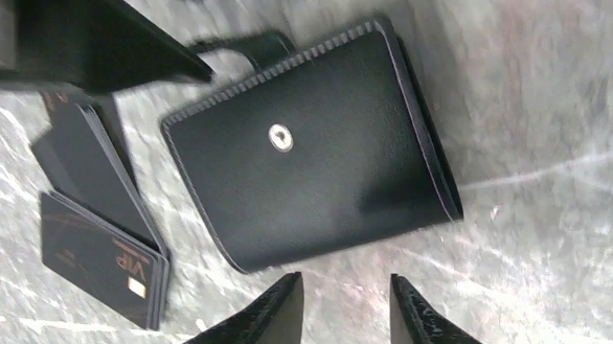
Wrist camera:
Query: Depth of the black VIP card at (95, 256) from the viewer? Give it in m.
Result: 0.257
Query: The black VIP card at (95, 256), relative to the gripper: left side or right side?
Result: left
